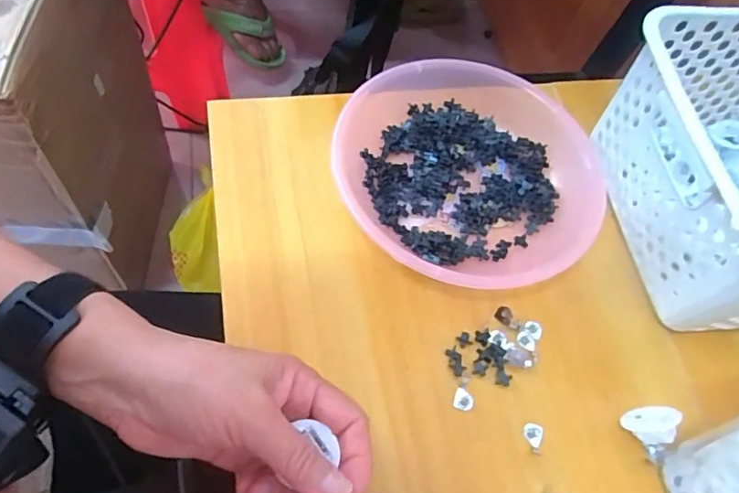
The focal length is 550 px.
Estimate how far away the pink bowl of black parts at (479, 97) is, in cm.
39.9
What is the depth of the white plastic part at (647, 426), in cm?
33.5
